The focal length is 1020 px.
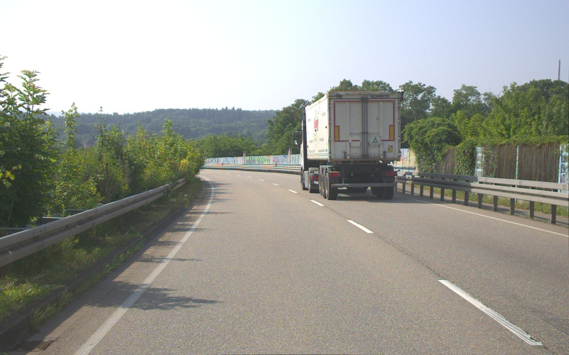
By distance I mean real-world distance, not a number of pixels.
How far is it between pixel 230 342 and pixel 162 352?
68cm

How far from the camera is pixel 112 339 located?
28.8 ft

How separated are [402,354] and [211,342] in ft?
5.40

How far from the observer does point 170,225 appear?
2175 cm

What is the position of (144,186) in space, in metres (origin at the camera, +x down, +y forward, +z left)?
(0.29, 22.80, 3.09)

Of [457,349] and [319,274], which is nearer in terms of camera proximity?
[457,349]

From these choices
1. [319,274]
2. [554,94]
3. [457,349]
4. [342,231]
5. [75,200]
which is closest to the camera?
[457,349]

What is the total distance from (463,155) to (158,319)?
40.3 meters

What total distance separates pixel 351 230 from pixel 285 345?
12607 mm

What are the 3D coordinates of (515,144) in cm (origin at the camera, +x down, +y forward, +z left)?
(-115, 4025, -923)

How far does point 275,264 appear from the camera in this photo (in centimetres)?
1451

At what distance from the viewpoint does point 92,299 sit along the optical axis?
11163 mm

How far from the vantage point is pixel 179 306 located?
10.6m

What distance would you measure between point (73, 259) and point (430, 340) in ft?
21.7

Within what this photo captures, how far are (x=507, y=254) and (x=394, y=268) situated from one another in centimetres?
269

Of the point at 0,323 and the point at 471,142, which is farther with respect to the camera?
the point at 471,142

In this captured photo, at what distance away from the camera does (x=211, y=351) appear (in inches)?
324

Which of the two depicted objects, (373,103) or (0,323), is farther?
(373,103)

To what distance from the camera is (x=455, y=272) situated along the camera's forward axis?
1342 cm

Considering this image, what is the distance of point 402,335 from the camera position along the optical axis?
8.86 meters

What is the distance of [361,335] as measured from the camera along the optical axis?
28.9ft

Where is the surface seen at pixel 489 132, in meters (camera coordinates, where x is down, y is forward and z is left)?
(-2.06, 50.79, -10.36)

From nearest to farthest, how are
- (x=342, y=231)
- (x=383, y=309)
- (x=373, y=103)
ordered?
(x=383, y=309), (x=342, y=231), (x=373, y=103)
